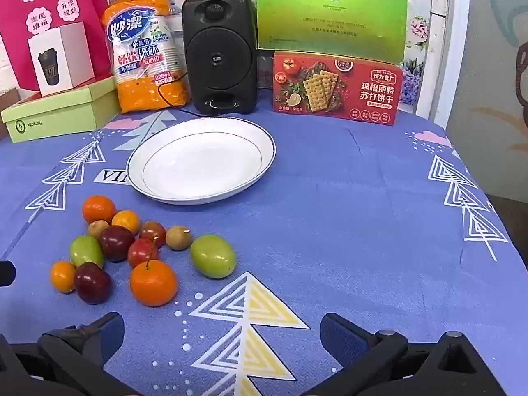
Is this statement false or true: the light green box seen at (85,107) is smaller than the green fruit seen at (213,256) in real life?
False.
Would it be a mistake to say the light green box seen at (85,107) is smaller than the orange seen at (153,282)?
Yes.
